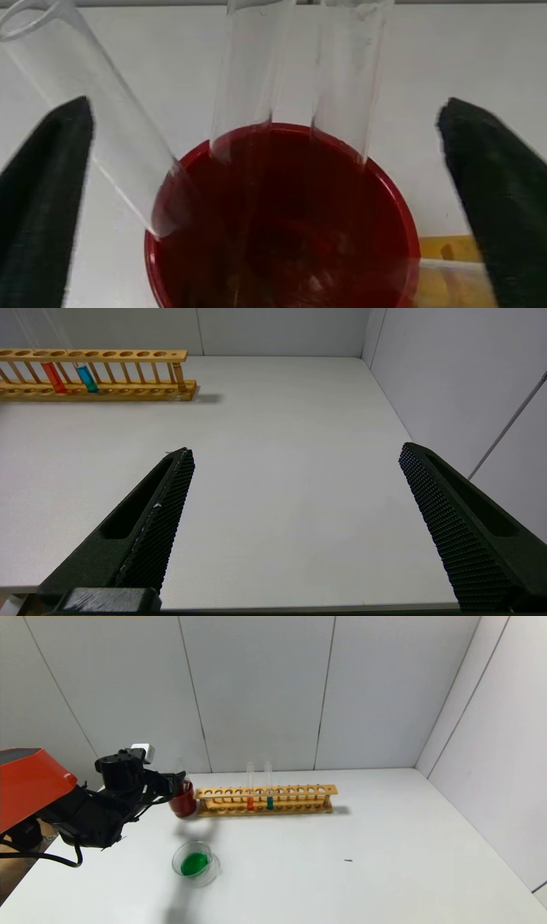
<question>Identify whichever of the cup @ (x=282, y=260) and point (x=157, y=97) lies farther from the camera.
Options: the cup @ (x=282, y=260) | point (x=157, y=97)</question>
<answer>point (x=157, y=97)</answer>
<question>Identify whichever of point (x=13, y=0) and point (x=279, y=171) lies farther from the camera.
Options: point (x=279, y=171) | point (x=13, y=0)</question>
<answer>point (x=13, y=0)</answer>
<question>Identify whichever of point (x=291, y=50) and point (x=171, y=230) lies farther from the camera.
Options: point (x=171, y=230) | point (x=291, y=50)</question>
<answer>point (x=291, y=50)</answer>
<question>Identify whichever of point (x=261, y=165) and point (x=465, y=44) lies farther from the camera.
Options: point (x=261, y=165) | point (x=465, y=44)</question>
<answer>point (x=465, y=44)</answer>
<question>I'm wondering how far the cup @ (x=282, y=260) is from point (x=279, y=171).
Options: 0.03 metres | 0.06 metres | 0.09 metres</question>
<answer>0.03 metres</answer>
<question>What is the Euclidean distance between point (x=171, y=230) and point (x=13, y=0)?
Options: 0.15 metres | 0.22 metres | 0.33 metres | 0.50 metres</question>
<answer>0.22 metres</answer>
<question>distance from point (x=157, y=97) to point (x=261, y=165)?
Options: 0.13 metres | 0.19 metres | 0.06 metres | 0.08 metres</question>
<answer>0.13 metres</answer>
